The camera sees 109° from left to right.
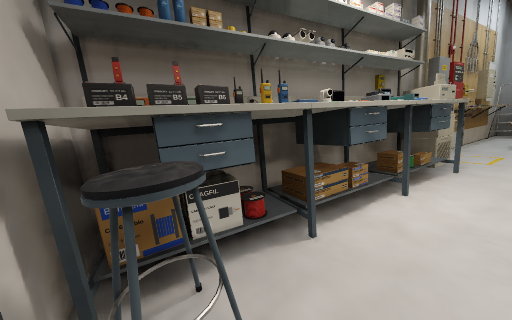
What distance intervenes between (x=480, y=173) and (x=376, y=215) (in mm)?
1889

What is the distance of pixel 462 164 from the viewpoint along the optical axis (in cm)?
261.8

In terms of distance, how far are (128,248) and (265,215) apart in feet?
2.88

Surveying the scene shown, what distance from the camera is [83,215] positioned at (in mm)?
1125

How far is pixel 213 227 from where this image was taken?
1.06 metres

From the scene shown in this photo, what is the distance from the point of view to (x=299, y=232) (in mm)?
1317

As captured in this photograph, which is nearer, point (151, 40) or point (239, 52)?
point (151, 40)

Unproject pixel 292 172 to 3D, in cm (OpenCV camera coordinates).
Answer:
(29.9, 10.3, 150.7)

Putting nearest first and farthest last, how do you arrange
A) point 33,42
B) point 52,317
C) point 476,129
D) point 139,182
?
point 139,182 < point 52,317 < point 33,42 < point 476,129

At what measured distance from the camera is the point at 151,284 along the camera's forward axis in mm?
968

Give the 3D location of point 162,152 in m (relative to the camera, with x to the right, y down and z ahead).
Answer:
(-0.392, -0.031, 0.770)

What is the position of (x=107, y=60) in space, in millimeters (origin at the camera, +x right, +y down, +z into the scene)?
(-960, -643, 1188)

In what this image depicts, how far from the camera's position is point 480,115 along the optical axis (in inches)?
168.19

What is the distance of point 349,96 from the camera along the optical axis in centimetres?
218.5

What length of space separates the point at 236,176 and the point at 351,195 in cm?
119.6

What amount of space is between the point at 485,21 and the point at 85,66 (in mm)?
6914

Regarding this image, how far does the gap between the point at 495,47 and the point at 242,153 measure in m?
7.00

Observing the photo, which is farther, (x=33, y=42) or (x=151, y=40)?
(x=151, y=40)

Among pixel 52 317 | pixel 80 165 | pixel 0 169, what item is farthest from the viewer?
pixel 80 165

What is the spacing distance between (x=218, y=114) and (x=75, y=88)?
1004 mm

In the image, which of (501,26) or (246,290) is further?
(501,26)

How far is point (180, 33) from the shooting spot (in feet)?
3.86

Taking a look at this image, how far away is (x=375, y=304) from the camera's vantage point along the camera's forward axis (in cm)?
75.8
